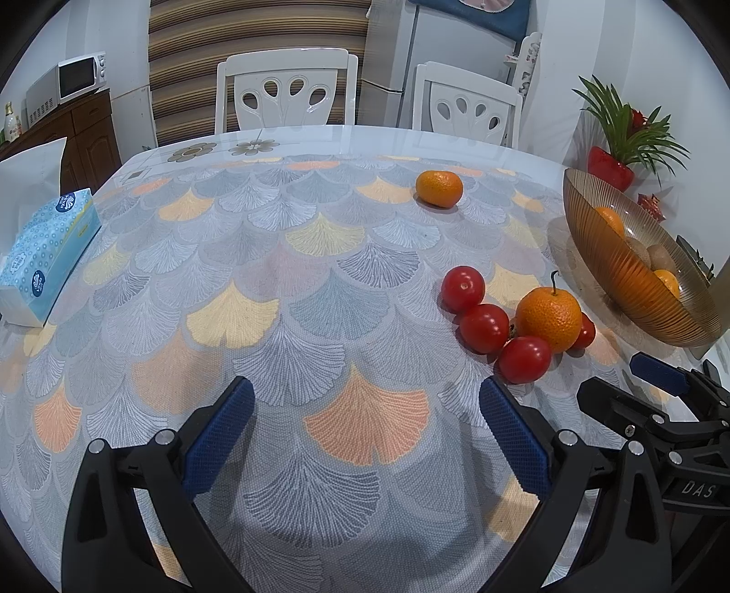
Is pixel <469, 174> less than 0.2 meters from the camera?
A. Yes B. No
B. No
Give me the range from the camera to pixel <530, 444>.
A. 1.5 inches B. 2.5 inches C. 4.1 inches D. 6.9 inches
B. 2.5 inches
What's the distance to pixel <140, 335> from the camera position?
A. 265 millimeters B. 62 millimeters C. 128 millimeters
C. 128 millimeters
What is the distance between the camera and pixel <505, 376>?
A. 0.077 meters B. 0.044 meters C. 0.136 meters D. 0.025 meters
C. 0.136 meters
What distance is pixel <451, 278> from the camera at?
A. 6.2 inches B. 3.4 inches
A. 6.2 inches
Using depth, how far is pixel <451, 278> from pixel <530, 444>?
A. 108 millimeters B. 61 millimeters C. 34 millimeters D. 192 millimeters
A. 108 millimeters
